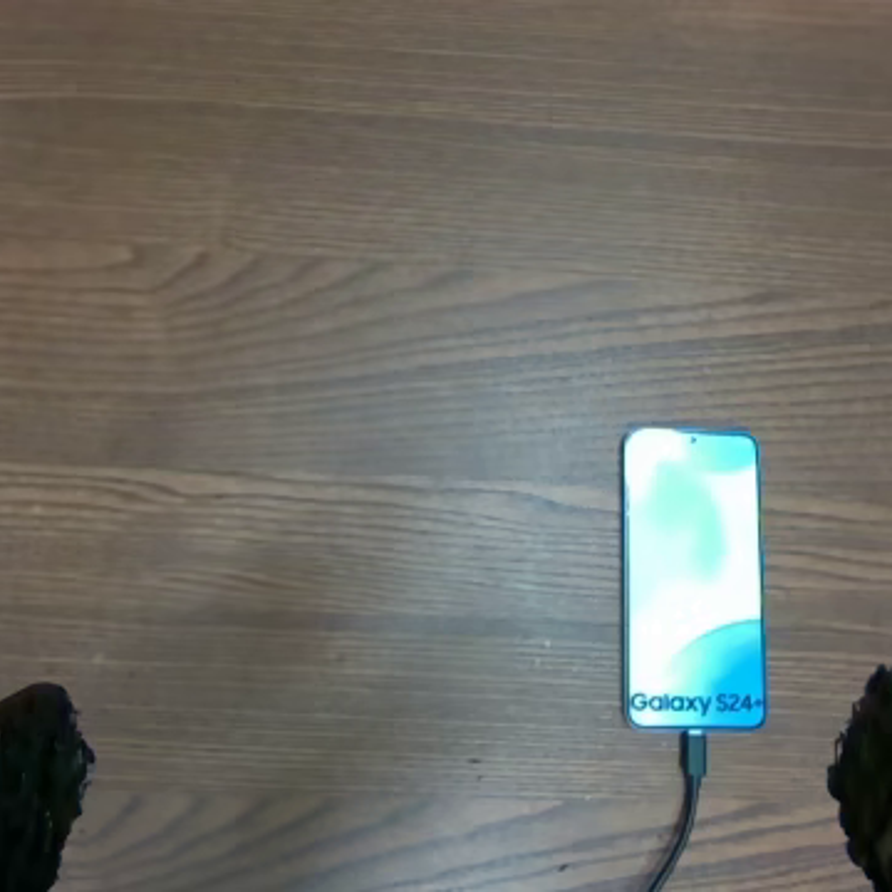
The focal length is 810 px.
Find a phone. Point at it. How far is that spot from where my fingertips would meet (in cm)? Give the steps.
Where the fingertips would meet: pixel (467, 731), depth ≈ 9.5 cm
Phone: pixel (690, 469), depth ≈ 44.1 cm
Forward = object depth − fingertip depth = 44.1 − 9.5 = 34.6 cm
Right of the fingertips ≈ 11.9 cm
Down from the fingertips ≈ -2.1 cm
Distance = √(forward² + right² + down²) = √(34.6² + 11.9² + (-2.1)²) = 36.6 cm
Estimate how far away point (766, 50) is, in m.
0.499
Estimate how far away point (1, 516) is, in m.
0.413
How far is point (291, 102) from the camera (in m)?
0.465
